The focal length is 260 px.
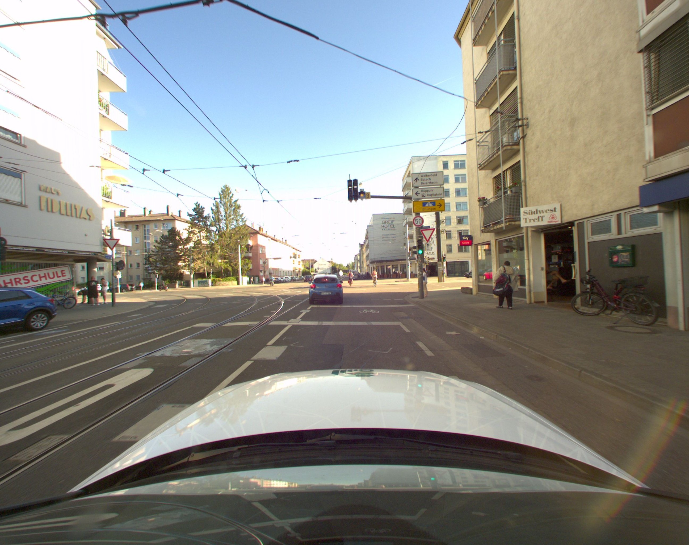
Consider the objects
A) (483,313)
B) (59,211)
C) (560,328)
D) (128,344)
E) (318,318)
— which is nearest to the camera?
(560,328)

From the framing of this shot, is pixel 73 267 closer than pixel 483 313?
No

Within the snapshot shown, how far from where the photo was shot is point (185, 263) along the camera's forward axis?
55597mm

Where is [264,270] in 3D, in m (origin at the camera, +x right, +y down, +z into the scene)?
(-18.07, -0.06, 54.79)

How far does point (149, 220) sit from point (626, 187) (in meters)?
70.7

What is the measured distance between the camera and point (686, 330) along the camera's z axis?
16.0 ft

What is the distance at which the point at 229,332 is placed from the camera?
6.91 meters

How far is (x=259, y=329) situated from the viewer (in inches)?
281

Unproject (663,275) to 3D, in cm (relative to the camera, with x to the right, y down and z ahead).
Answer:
(650, 10, 533)

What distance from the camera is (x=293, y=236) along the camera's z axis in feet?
197

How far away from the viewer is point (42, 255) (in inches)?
546

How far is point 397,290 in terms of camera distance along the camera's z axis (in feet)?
68.6

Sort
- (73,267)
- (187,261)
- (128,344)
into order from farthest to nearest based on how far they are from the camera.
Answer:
(187,261)
(73,267)
(128,344)

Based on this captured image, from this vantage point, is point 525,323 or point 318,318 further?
point 318,318

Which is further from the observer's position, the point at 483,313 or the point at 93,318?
the point at 93,318

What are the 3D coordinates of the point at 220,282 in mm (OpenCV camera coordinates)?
(-25072, 2225, 50068)

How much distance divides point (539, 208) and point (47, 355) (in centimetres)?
1312

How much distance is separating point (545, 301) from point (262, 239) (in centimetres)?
6350

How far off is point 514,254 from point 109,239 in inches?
1019

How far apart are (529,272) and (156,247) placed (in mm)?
59814

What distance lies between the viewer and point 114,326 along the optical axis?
28.4 ft

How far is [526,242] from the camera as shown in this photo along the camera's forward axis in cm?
927

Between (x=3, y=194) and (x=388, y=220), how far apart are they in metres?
59.7
